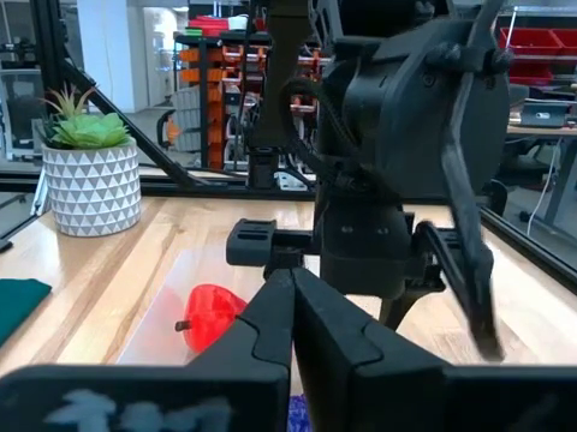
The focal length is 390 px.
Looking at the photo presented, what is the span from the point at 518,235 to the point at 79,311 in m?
0.604

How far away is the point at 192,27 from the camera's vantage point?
2.535 metres

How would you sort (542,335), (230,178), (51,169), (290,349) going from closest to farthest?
(290,349) < (542,335) < (51,169) < (230,178)

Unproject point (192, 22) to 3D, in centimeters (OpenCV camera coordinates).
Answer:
(-64.9, -131.3, 257.3)

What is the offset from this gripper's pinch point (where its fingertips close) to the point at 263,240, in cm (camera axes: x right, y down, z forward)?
(-1.9, -0.1, 18.1)

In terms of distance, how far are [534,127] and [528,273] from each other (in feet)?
7.851

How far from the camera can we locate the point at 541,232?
304.3 centimetres

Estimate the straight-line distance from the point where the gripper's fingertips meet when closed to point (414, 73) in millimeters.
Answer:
117

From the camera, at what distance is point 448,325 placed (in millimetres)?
411

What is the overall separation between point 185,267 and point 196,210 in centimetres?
20.0

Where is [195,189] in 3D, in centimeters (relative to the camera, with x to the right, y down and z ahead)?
(-17.7, -5.1, 72.3)

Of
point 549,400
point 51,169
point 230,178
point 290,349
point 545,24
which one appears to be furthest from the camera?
point 545,24

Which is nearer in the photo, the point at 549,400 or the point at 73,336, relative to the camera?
the point at 549,400

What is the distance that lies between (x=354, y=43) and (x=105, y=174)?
41.9 centimetres

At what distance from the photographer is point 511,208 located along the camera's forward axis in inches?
134.24

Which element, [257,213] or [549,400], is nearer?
[549,400]

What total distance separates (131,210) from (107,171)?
8.0 centimetres

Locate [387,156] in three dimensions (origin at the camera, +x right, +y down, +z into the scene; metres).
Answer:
(0.045, -0.027, 0.183)

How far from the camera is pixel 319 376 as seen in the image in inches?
3.01

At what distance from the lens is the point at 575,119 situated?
8.830 ft

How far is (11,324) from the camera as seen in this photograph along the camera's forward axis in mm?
339

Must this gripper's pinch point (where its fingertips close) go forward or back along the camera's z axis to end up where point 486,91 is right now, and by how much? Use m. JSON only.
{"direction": "forward", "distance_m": 0.077}

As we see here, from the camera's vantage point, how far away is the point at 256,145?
2.222 ft

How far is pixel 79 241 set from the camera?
0.524 metres

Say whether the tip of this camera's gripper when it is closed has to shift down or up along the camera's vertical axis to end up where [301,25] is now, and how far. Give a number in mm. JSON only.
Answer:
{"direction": "up", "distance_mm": 249}

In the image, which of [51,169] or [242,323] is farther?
[51,169]

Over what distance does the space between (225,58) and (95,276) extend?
7.412ft
